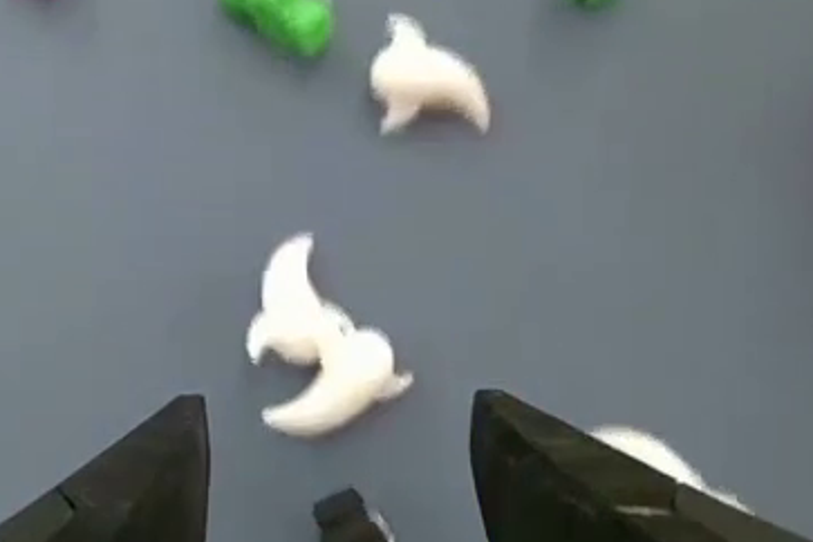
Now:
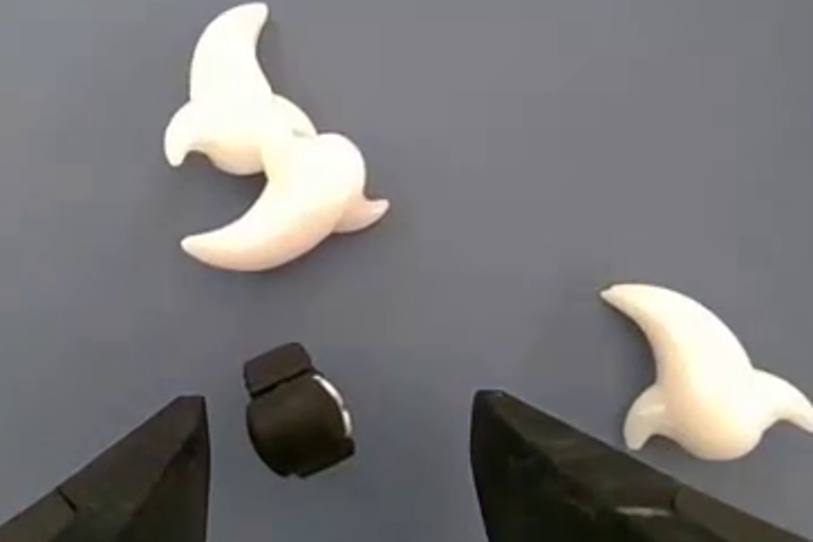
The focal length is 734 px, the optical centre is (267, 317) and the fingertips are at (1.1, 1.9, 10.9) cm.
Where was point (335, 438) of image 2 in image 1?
out of view
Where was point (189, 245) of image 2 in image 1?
[265, 415]
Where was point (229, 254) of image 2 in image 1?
[295, 421]
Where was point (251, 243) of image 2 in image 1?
[311, 411]
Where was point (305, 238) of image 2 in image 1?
[353, 406]
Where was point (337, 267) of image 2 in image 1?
[379, 428]
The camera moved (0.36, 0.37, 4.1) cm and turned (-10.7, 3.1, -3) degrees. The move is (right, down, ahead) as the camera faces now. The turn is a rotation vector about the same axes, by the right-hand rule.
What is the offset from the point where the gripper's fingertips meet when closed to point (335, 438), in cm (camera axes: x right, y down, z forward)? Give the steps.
In image 1: out of view, so can't triangulate
Depth ≈ 11.4 cm
Right of the camera = (x - centre x) × depth / focal length = (335 - 267) × 11.4 / 734 = 1.1 cm
Down from the camera = (y - centre y) × depth / focal length = (438 - 317) × 11.4 / 734 = 1.9 cm
Offset = (right, down, depth) - fingertips = (1.1, 1.9, 11.4) - (1.1, 1.9, 10.9) = (0.0, 0.0, 0.5) cm
Between the fingers? yes
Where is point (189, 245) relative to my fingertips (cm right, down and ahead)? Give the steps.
In image 1: (265, 415)
Lens distortion: small
Corrected for the turn = (265, 415) rotated by (10.7, -3.1, 3) degrees = (224, 276)
Disparity in x = 224 - 189 = 35 px
Pixels from centre = 224 - 267 = -43 px
Depth = (focal length × move right - pixels from centre × move ahead) / disparity = (734 × 0.36 - (-43) × 4.1) / 35 = (264.24 - (-176.3)) / 35 = 440.54 / 35 = 12.6 cm
Right of the camera = (x - centre x) × depth / focal length = (189 - 267) × 12.6 / 734 = -1.3 cm
Down from the camera = (y - centre y) × depth / focal length = (245 - 317) × 12.6 / 734 = -1.2 cm
Offset = (right, down, depth) - fingertips = (-1.3, -1.2, 12.6) - (1.1, 1.9, 10.9) = (-2.4, -3.1, 1.7) cm
Between the fingers? no
